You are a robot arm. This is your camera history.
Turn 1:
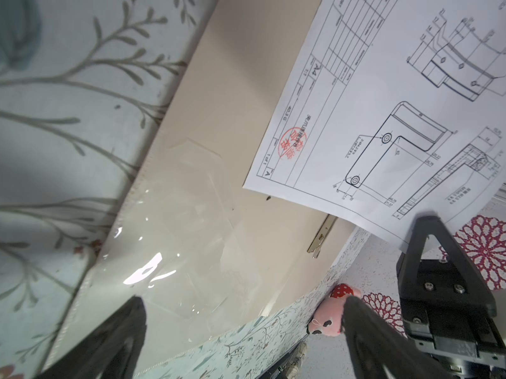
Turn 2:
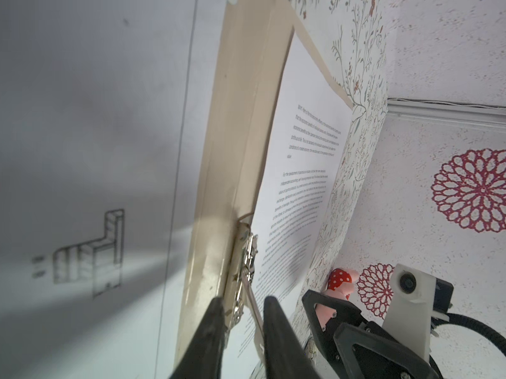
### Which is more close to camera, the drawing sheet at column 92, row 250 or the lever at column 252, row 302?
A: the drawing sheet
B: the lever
A: the drawing sheet

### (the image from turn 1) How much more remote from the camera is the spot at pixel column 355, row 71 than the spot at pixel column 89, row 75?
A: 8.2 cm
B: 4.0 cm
A: 8.2 cm

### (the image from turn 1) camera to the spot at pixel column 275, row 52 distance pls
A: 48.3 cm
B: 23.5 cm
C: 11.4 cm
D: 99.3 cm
C: 11.4 cm

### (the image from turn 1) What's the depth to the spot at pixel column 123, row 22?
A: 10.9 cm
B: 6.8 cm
B: 6.8 cm

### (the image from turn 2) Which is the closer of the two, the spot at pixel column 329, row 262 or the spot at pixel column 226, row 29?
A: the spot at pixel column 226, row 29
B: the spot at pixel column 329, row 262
A: the spot at pixel column 226, row 29

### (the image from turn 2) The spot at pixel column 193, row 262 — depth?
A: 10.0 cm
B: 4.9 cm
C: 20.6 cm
A: 10.0 cm

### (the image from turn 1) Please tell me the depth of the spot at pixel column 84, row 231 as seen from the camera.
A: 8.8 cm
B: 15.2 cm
A: 8.8 cm

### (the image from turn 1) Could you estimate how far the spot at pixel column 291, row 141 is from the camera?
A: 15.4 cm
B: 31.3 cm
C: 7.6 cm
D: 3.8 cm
A: 15.4 cm

